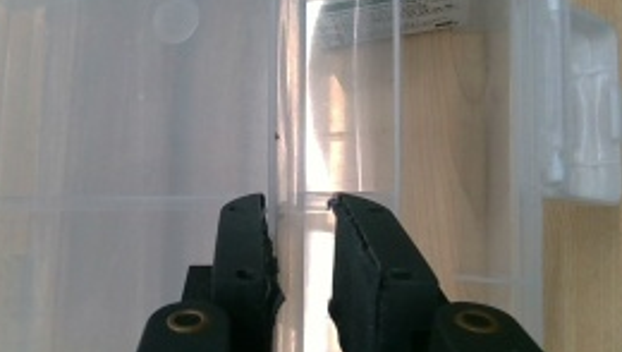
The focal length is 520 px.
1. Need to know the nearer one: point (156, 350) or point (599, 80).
Point (156, 350).
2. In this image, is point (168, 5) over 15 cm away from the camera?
Yes.
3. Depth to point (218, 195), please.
18 cm.
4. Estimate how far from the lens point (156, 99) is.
19 cm.
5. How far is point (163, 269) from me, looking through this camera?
18 cm.
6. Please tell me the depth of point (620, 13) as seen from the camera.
26 cm.
